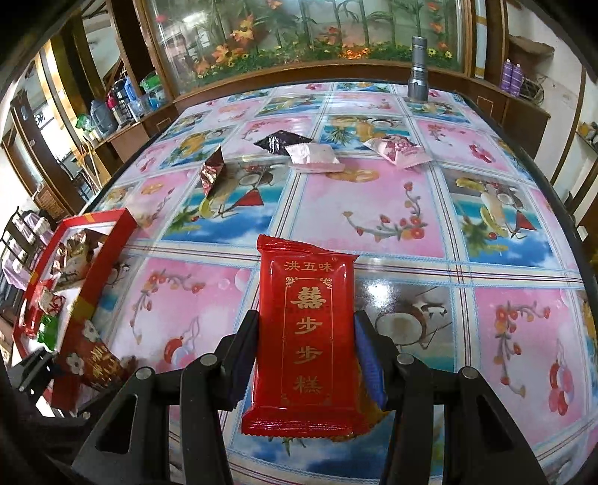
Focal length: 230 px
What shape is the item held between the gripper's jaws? It is a flat, upright rectangle with crimped ends.
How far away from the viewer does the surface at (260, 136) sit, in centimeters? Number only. 30.7
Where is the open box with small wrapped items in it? on the left side of the table
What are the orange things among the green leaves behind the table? flowers
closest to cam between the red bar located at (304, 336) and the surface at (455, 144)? red bar located at (304, 336)
